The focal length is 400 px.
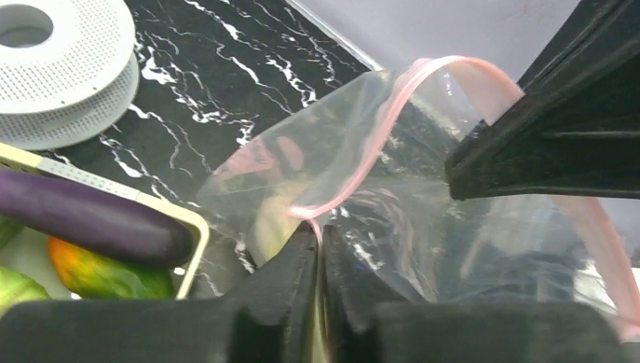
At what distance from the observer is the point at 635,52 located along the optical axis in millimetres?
104

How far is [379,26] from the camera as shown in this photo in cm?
61.0

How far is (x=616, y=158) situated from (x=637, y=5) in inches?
1.93

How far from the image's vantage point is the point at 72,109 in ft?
1.325

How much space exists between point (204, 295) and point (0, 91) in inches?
10.01

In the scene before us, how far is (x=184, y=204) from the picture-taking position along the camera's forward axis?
42.7 centimetres

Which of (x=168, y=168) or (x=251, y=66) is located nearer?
(x=168, y=168)

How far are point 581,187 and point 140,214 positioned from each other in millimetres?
291

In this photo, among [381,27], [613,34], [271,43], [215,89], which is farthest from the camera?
[381,27]

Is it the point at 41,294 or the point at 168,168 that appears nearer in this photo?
the point at 41,294

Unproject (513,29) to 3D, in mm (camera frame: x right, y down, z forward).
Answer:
(244, -191, 502)

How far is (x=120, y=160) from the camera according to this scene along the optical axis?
1.395 feet

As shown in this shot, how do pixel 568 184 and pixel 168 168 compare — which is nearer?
pixel 568 184

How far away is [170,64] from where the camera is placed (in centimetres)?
49.5

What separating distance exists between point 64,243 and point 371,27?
19.69 inches

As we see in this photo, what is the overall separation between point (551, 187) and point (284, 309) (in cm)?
11.3

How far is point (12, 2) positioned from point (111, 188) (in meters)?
0.228

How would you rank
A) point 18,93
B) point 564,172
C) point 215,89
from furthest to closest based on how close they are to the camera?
point 215,89, point 18,93, point 564,172

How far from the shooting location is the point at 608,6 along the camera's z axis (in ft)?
0.377

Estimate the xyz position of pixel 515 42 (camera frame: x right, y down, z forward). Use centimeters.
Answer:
(25.2, -17.9, 51.3)

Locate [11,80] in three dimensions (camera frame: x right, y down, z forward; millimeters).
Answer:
(-273, -89, 356)

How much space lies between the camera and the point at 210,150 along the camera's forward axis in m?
0.463

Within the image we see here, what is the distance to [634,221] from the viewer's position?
0.596 m
